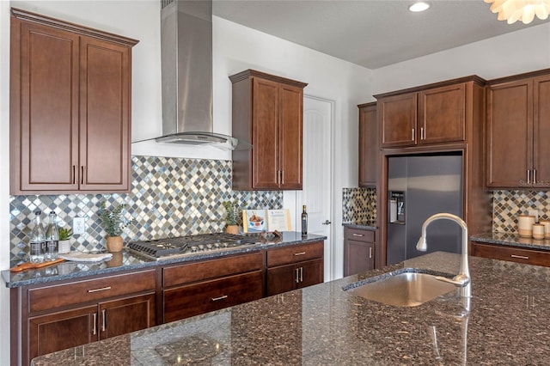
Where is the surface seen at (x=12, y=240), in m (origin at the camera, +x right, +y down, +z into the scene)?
(-1.66, 0.37, 2.41)

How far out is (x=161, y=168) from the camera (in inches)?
124

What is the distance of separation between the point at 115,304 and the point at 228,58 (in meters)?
2.36

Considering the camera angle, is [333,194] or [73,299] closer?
[73,299]

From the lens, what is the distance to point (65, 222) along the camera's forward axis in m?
2.63

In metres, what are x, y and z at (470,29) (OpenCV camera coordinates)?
(1.93, -1.51, 3.77)

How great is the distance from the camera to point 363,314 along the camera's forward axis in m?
1.35

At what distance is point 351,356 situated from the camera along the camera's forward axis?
103 cm

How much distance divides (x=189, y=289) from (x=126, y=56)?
166cm

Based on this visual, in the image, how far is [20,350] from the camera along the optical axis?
2.00m

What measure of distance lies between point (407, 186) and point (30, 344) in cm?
343

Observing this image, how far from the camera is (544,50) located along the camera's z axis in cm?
367

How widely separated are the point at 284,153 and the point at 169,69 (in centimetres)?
127

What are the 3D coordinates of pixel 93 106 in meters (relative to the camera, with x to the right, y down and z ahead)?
(-1.18, -0.50, 2.49)

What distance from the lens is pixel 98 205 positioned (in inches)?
110

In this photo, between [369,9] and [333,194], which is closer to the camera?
[369,9]

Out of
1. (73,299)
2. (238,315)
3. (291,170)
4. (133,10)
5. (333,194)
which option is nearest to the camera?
(238,315)

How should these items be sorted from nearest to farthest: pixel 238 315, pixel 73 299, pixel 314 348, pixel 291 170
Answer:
pixel 314 348
pixel 238 315
pixel 73 299
pixel 291 170

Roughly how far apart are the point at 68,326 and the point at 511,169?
380cm

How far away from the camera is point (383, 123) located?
14.0ft

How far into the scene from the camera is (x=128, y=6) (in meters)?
2.97

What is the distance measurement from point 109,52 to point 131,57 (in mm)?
229

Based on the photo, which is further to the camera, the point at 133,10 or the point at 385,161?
the point at 385,161
